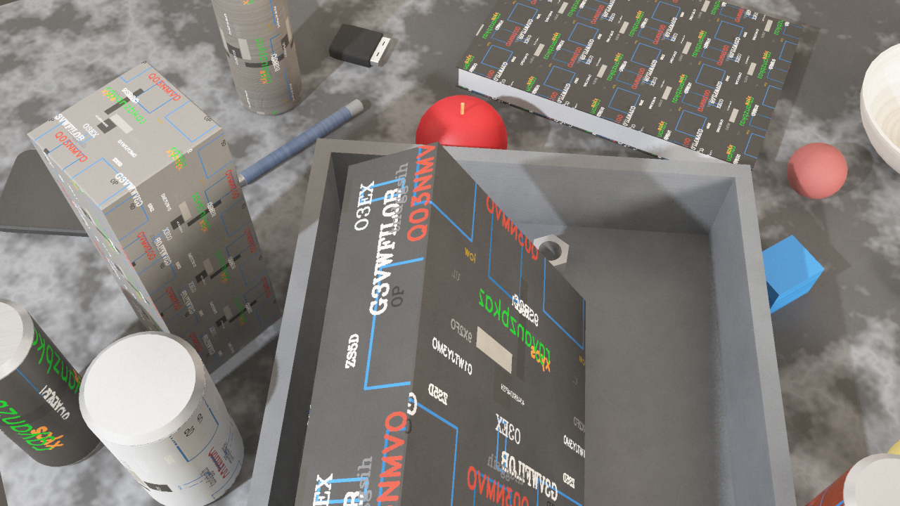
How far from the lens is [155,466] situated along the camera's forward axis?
48.8 centimetres

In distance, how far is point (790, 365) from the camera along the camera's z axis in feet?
2.027

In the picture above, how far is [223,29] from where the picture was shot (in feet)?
2.152

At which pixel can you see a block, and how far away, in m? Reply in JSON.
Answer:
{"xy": [789, 272], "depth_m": 0.620}

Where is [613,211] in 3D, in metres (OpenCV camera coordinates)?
(0.119, -0.030, 0.654)

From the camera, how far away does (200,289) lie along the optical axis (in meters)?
0.537

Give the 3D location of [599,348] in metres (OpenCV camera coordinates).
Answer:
(0.103, 0.066, 0.620)

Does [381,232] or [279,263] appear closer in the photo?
[381,232]

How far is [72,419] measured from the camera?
0.538 meters

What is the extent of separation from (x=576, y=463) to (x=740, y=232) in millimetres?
190

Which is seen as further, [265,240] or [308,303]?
[265,240]

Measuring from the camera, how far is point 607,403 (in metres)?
0.598

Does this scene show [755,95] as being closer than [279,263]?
No

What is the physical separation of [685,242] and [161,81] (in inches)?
15.35

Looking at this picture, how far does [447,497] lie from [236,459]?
0.695 feet

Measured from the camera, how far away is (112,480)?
57.0 cm

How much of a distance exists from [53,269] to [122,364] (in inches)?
8.34

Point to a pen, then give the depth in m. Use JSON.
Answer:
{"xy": [300, 143], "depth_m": 0.705}

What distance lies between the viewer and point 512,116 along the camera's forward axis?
0.734 metres
